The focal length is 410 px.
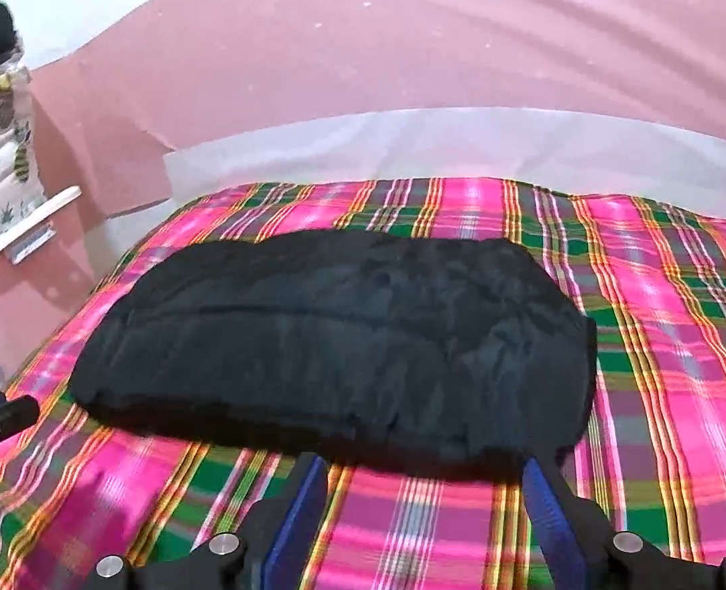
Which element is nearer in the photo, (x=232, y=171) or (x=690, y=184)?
(x=690, y=184)

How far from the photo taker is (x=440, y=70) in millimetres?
680

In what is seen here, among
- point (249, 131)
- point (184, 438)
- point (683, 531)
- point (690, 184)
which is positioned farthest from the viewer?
point (249, 131)

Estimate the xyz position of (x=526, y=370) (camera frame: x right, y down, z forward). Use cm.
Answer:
(10.9, 4.9, 25.8)

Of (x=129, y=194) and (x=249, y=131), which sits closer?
(x=249, y=131)

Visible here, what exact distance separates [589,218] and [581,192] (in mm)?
113

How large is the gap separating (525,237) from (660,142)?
37.5cm

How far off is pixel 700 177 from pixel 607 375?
1.919 feet

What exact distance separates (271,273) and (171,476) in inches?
7.78

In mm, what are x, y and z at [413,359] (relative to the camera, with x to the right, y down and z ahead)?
(34, 43, 274)

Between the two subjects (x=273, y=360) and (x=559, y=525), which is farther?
(x=273, y=360)

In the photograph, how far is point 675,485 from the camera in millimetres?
224

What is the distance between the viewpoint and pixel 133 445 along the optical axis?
0.334 metres

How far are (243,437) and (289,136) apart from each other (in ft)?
2.299

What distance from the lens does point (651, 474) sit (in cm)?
23.9

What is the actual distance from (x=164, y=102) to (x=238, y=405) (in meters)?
0.911

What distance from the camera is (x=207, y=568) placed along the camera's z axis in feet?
0.208

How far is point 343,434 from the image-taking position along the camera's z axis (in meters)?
0.259

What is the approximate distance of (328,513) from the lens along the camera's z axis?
26.3 centimetres

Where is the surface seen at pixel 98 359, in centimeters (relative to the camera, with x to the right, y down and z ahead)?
(-27.4, 5.3, 35.7)

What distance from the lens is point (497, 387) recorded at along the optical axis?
0.256 m

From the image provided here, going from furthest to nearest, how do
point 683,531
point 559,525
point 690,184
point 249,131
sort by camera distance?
point 249,131 > point 690,184 > point 683,531 > point 559,525

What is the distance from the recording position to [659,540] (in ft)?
0.629
